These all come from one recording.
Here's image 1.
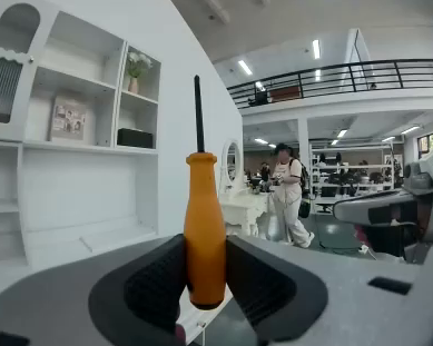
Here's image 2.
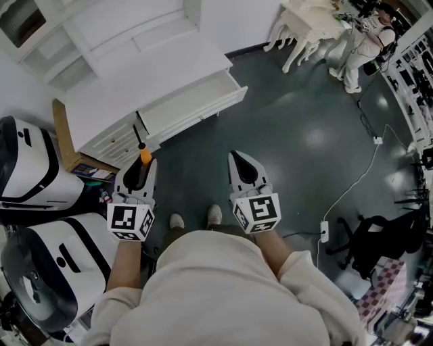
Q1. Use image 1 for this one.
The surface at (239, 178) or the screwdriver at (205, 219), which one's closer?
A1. the screwdriver at (205, 219)

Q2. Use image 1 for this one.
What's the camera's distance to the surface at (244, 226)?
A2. ~1.80 meters

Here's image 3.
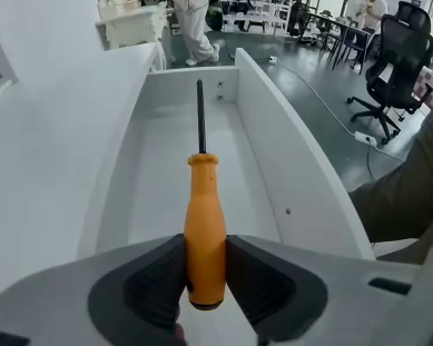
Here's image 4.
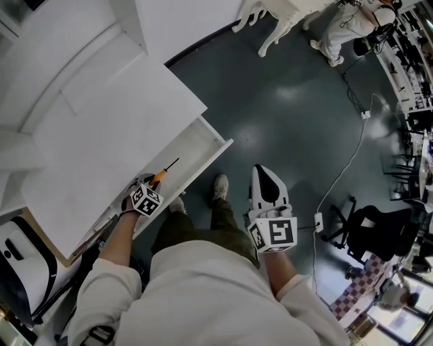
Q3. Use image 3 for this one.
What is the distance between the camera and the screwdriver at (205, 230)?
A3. ~0.10 meters

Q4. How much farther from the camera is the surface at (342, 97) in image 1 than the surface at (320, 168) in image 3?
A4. 3.11 meters

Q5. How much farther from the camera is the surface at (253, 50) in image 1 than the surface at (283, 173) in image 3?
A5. 3.97 meters

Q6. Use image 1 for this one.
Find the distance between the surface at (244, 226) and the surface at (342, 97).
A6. ~3.80 meters

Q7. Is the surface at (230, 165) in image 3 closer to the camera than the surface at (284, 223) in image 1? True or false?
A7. true

